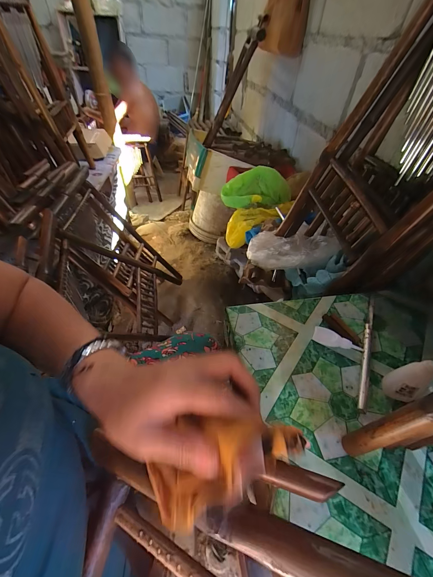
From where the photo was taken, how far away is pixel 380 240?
1.468 feet

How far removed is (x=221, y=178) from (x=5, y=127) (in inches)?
30.75

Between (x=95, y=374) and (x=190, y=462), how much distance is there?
119 millimetres

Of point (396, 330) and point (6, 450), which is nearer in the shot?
point (6, 450)

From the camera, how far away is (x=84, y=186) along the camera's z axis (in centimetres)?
81.7

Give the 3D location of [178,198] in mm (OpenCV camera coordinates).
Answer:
(-318, -749, 2050)

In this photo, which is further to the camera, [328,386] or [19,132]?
[19,132]

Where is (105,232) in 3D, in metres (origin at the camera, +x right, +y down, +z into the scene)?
(-0.520, -0.263, 1.158)

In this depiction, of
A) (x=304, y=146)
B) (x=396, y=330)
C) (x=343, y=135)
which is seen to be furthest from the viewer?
(x=304, y=146)

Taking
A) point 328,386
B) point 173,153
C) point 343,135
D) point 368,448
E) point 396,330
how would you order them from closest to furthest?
point 368,448, point 328,386, point 396,330, point 343,135, point 173,153

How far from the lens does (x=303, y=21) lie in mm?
833

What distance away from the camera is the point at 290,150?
1104 mm

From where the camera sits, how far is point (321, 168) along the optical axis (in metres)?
0.582

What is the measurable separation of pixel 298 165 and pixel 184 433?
3.657 feet

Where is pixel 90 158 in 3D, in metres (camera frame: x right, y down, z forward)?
(-0.591, -0.611, 1.166)

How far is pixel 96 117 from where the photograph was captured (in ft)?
6.042

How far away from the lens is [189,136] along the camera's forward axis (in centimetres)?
130.8

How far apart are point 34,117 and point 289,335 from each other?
1077mm

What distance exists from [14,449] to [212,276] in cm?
109.0

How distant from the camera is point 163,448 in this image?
0.179 meters

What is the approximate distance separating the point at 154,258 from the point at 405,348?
86.5cm

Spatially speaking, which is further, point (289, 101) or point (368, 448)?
point (289, 101)

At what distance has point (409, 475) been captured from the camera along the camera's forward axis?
299 mm
